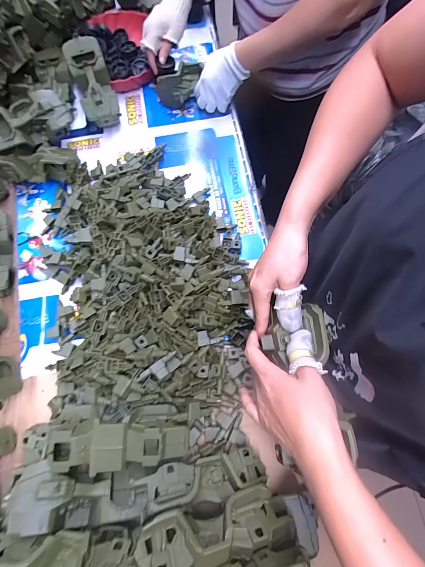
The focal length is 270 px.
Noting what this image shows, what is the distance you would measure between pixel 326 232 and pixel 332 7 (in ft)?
1.263

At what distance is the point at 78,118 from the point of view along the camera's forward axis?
66.8 centimetres

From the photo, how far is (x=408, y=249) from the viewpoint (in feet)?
0.555

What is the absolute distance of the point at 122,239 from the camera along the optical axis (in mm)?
463

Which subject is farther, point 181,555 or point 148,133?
point 148,133

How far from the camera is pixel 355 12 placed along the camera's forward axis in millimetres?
409

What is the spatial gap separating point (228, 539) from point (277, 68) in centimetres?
80.3

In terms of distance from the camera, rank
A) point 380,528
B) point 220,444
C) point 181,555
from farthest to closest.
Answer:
1. point 220,444
2. point 181,555
3. point 380,528

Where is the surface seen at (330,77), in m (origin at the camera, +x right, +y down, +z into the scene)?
(0.254, -0.446, 0.579)

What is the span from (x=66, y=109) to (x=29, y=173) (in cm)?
15.6

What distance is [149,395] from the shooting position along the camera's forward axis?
402 millimetres

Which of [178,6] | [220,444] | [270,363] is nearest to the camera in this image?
[270,363]

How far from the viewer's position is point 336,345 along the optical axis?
274 millimetres

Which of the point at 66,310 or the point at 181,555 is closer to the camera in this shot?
the point at 181,555

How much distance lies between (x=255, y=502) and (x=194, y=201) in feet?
1.705

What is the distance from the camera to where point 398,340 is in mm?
173

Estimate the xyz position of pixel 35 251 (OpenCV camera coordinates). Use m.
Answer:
(-0.370, -0.066, 0.569)

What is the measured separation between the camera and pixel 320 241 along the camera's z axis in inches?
11.58

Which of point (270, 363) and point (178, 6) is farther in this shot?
point (178, 6)

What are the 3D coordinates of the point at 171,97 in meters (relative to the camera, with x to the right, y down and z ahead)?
(-0.094, -0.426, 0.620)

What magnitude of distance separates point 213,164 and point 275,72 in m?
0.232

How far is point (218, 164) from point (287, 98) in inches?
9.46

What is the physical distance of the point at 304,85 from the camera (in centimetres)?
60.1
